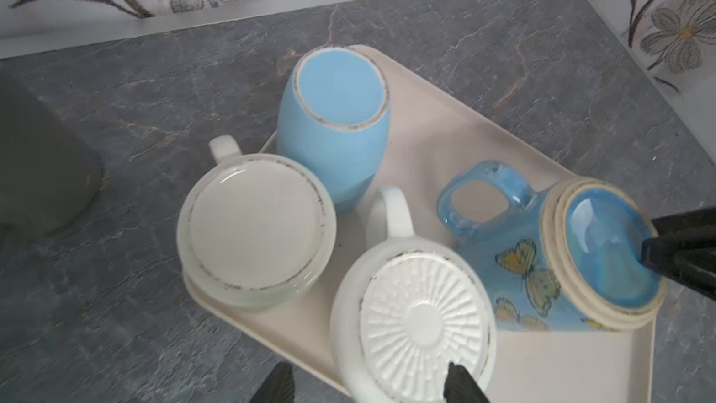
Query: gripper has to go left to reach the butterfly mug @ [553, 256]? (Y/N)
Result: N
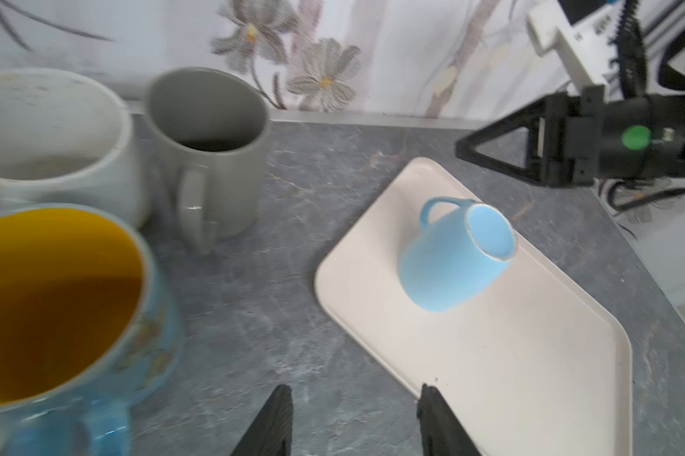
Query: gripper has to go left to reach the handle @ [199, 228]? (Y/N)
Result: Y
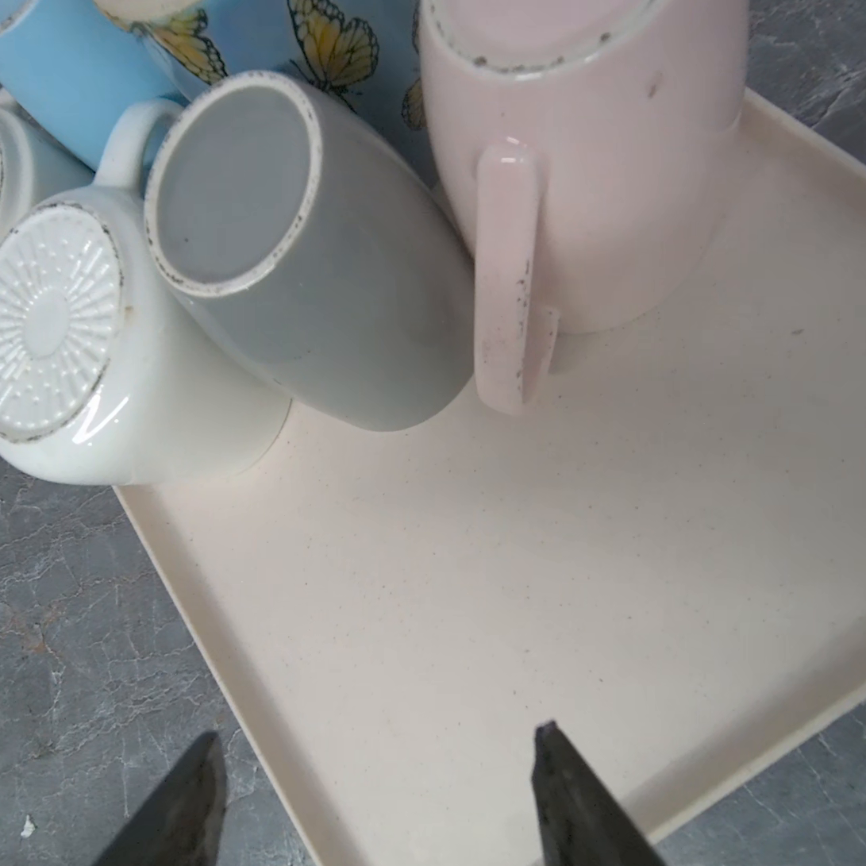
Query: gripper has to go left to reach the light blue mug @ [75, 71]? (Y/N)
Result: Y
